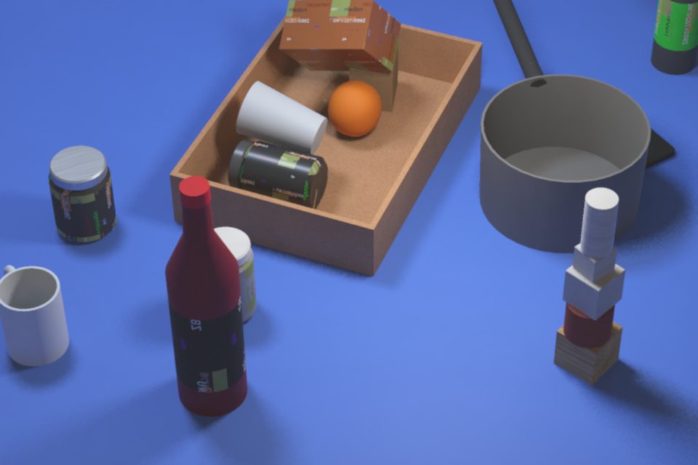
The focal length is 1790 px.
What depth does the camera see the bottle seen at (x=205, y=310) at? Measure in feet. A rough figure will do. The bottle seen at (x=205, y=310) sits 6 ft from the camera.
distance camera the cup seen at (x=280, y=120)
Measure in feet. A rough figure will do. The cup seen at (x=280, y=120) sits 7 ft from the camera.
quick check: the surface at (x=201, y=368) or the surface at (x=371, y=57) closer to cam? Comparing the surface at (x=201, y=368) and the surface at (x=371, y=57), the smaller distance from the camera belongs to the surface at (x=201, y=368).
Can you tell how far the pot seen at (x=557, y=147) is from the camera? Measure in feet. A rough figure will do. The depth of the pot seen at (x=557, y=147) is 7 ft.
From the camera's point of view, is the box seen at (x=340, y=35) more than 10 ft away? no
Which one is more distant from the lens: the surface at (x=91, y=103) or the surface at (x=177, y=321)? As for the surface at (x=91, y=103) and the surface at (x=177, y=321), the farther away is the surface at (x=91, y=103).
